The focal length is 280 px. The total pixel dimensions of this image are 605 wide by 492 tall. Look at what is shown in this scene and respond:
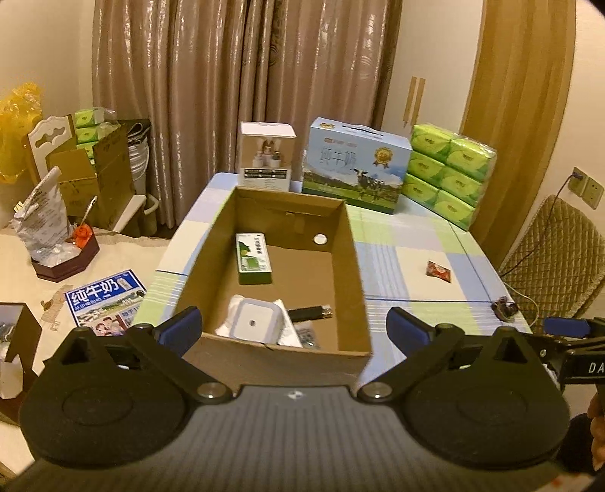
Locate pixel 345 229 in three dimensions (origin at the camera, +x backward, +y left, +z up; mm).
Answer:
(-482, -88, 19)

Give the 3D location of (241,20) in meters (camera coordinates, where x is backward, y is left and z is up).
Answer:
(-1.136, 0.283, 1.164)

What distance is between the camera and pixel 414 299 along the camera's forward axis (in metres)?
0.514

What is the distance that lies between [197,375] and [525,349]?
0.101 m

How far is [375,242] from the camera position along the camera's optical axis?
656mm

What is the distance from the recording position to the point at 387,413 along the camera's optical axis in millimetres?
51

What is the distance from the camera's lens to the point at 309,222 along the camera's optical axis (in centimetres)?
55.7

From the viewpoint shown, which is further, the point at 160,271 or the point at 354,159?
the point at 354,159

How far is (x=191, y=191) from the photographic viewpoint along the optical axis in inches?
68.59

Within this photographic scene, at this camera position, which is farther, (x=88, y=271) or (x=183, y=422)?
(x=88, y=271)

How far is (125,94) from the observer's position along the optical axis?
1376mm

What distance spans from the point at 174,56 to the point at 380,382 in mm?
1733

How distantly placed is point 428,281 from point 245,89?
133.3cm

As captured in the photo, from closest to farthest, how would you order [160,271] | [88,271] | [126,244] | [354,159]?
[160,271]
[354,159]
[88,271]
[126,244]

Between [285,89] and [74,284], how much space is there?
1.382m

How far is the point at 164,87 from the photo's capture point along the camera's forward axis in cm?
131.9

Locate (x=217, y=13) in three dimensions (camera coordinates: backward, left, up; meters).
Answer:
(-1.109, 0.416, 1.219)

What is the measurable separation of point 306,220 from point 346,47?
4.246 feet

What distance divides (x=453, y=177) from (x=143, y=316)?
0.845 meters

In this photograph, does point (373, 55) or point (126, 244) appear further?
point (373, 55)

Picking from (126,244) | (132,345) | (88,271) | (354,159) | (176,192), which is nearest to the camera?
(132,345)

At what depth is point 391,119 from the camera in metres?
1.331

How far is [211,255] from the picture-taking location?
41.6 centimetres
